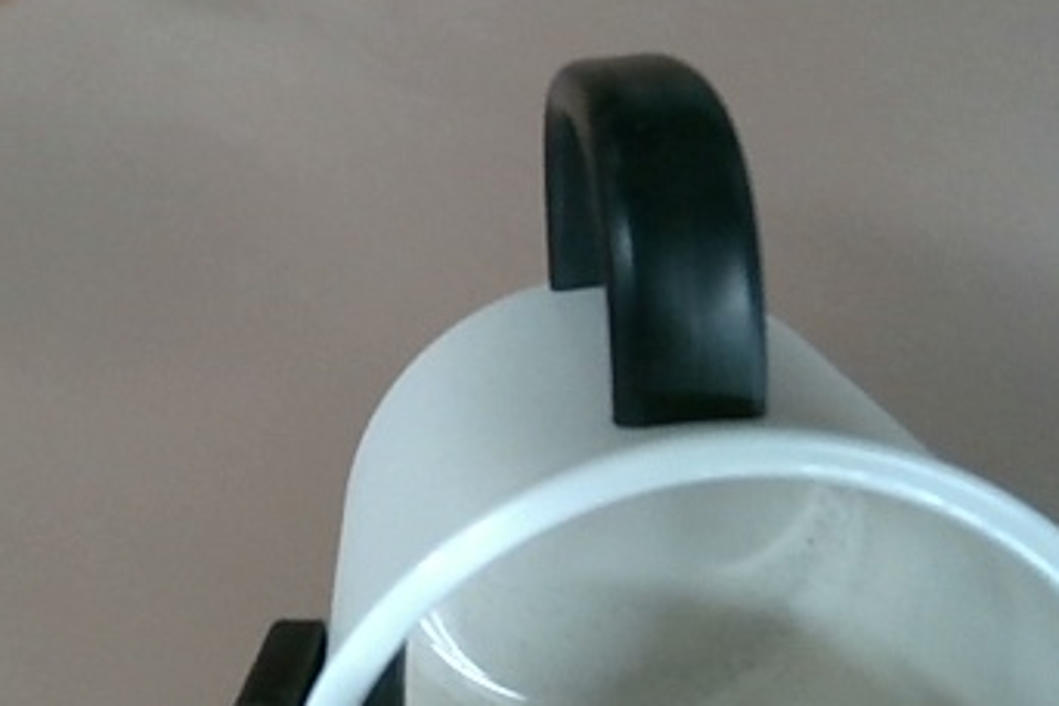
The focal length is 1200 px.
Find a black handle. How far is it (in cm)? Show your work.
Position in the image: (658, 236)
Edges: (639, 58), (666, 426)
Size in pixels = sqrt((666 - 639)**2 + (426 - 58)**2) = 369 px
True size ~ 4.0 cm
Distance from the camera = focal length * true size / size in pixels = 1200 * 4.0 / 369 = 13.0 cm
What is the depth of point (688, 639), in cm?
19.7
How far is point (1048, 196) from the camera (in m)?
0.437
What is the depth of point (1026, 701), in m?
0.143
